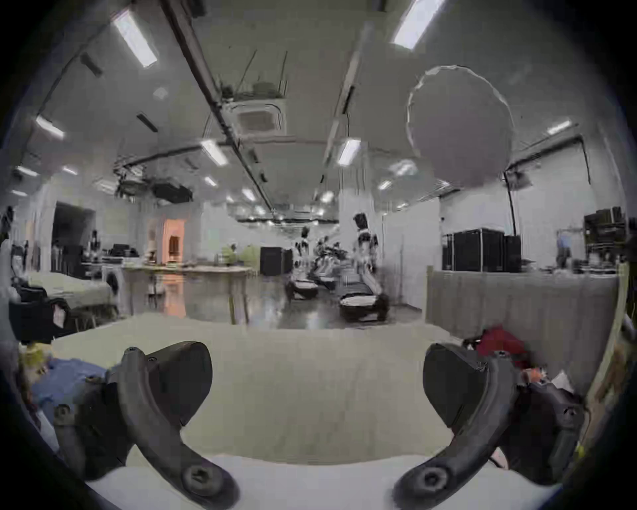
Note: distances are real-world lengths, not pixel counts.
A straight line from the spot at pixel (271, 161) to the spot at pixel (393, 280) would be 6.41 m long.
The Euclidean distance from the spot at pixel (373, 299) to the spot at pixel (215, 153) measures 4.61 m.
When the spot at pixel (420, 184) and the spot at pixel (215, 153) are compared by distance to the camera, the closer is the spot at pixel (215, 153).
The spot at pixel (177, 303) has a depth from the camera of 2.95 m.
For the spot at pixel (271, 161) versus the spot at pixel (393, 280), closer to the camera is the spot at pixel (393, 280).
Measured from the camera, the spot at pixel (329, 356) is 0.72 m away.
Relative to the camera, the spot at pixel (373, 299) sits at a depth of 2.43 m.
